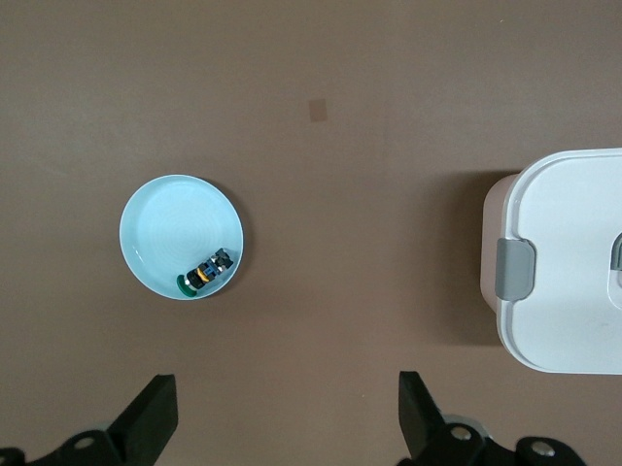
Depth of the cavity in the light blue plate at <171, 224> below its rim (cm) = 1.4
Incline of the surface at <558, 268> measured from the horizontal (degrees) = 2
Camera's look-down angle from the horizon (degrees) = 81
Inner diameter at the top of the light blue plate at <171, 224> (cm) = 16.7
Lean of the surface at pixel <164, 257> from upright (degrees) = 88
